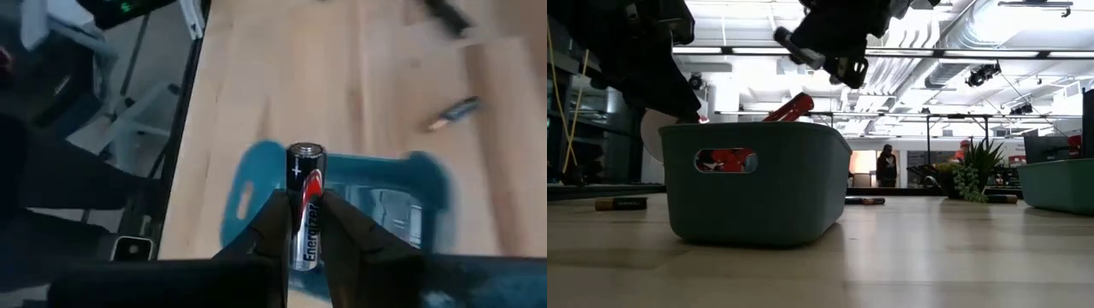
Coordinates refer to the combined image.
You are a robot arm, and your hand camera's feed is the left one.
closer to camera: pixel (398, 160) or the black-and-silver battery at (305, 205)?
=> the black-and-silver battery at (305, 205)
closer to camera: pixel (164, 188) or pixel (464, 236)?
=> pixel (464, 236)
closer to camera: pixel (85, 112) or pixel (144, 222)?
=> pixel (144, 222)
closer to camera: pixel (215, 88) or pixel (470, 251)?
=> pixel (470, 251)
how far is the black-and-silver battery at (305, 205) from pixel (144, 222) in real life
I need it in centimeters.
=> 28.0 cm
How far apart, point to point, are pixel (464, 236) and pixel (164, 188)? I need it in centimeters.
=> 31.0 cm
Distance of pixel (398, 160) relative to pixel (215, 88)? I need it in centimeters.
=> 25.8 cm
